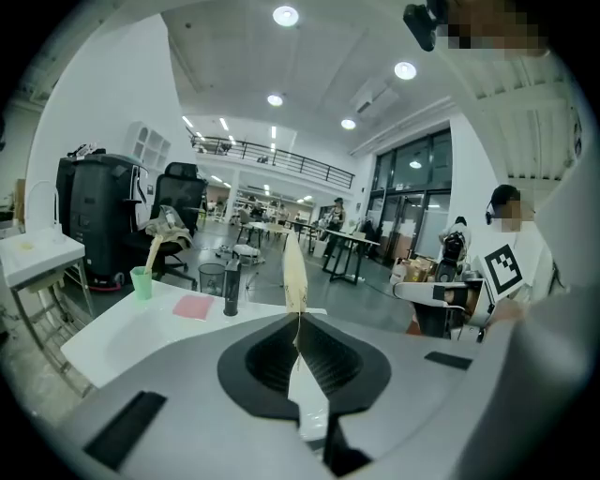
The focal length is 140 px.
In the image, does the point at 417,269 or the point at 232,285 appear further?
the point at 417,269

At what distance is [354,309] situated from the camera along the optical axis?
5.042ft

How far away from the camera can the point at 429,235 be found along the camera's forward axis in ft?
10.566

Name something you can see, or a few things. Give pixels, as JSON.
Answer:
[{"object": "pack", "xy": [292, 271]}]

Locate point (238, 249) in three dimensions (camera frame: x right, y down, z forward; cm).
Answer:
(-92.3, 12.5, 204.7)

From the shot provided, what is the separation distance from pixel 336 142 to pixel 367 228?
5082mm

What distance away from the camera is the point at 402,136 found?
3.979 m

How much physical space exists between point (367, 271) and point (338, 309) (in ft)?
7.545

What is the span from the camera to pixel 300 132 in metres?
6.352

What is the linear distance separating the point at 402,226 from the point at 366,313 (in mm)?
4103

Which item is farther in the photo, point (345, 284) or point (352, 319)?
point (345, 284)

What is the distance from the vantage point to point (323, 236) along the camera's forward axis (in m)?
3.851

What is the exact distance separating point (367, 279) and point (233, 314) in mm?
2895

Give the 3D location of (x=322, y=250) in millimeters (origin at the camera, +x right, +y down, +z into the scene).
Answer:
(622, 246, 3744)

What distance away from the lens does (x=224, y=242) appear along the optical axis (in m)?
3.041

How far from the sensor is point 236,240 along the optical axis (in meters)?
3.446

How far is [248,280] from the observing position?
166.1 centimetres

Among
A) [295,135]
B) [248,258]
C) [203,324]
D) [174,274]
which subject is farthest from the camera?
[295,135]
